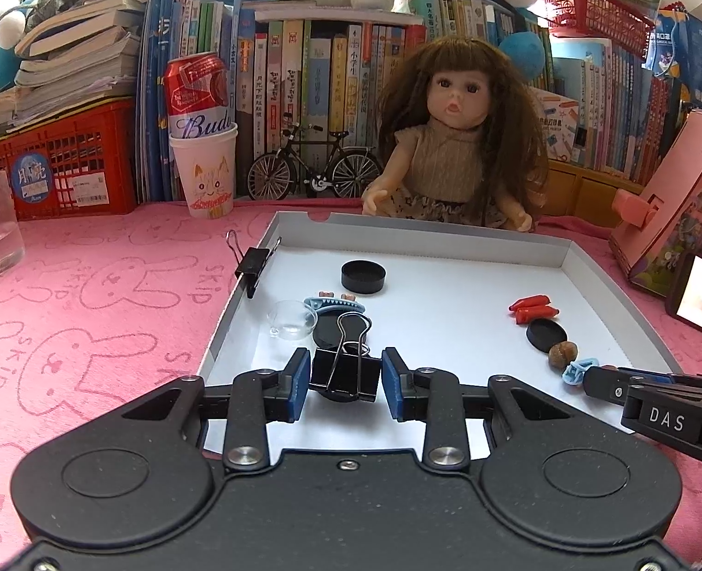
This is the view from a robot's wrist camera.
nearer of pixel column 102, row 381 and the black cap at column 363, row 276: pixel column 102, row 381
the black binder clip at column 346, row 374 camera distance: 15.6 cm
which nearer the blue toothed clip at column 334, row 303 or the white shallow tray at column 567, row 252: the blue toothed clip
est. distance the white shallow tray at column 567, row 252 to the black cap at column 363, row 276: 22.3 cm
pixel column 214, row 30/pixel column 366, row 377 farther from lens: pixel column 214, row 30
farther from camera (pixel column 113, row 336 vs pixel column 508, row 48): pixel column 508, row 48
